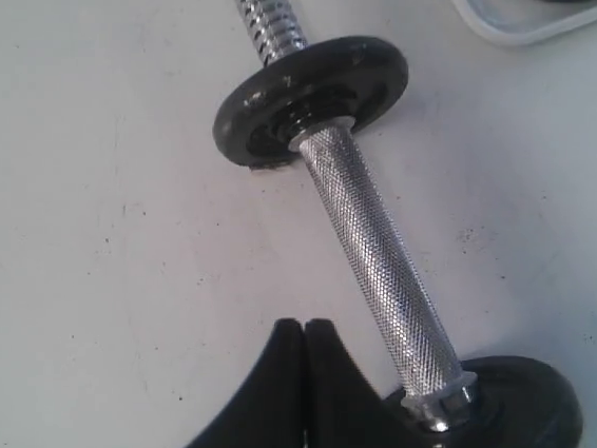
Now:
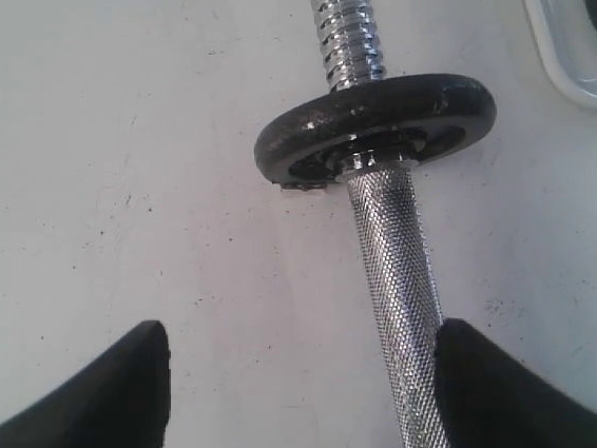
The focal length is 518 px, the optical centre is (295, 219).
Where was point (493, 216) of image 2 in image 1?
[445, 158]
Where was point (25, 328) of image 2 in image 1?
[57, 332]
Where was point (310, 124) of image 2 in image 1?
[248, 100]
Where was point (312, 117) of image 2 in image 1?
[249, 93]
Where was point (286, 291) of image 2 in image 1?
[275, 259]
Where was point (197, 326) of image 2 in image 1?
[204, 303]
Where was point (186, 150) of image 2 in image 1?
[164, 157]
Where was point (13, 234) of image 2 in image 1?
[32, 256]
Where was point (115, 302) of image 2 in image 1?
[129, 296]
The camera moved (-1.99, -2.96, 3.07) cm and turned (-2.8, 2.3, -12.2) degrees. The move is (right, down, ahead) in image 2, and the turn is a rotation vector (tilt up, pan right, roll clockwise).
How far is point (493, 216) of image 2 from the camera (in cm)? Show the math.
In image 1: (445, 158)
Lens distortion: small
Corrected for the turn = (445, 158) rotated by (2.8, -2.3, 12.2) degrees = (436, 164)
Parallax in x = 436 − 493 = -57 px
Pixels from centre = 436 − 295 = 141 px
Depth = (focal length × move right − pixels from centre × move ahead) ÷ parallax = (518 × (-1.99) − 141 × 3.07) ÷ (-57) = (-1030.82 − 432.87) ÷ (-57) = -1463.69 ÷ (-57) = 25.7 cm
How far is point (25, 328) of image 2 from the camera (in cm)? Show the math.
In image 1: (57, 332)
Lens distortion: small
Corrected for the turn = (57, 332) rotated by (2.8, -2.3, 12.2) degrees = (17, 252)
Parallax in y = 252 − 328 = -76 px
Pixels from centre = 252 − 219 = 33 px
Depth = (focal length × move down − pixels from centre × move ahead) ÷ parallax = (518 × (-2.96) − 33 × 3.07) ÷ (-76) = (-1533.28 − 101.31) ÷ (-76) = -1634.59 ÷ (-76) = 21.5 cm
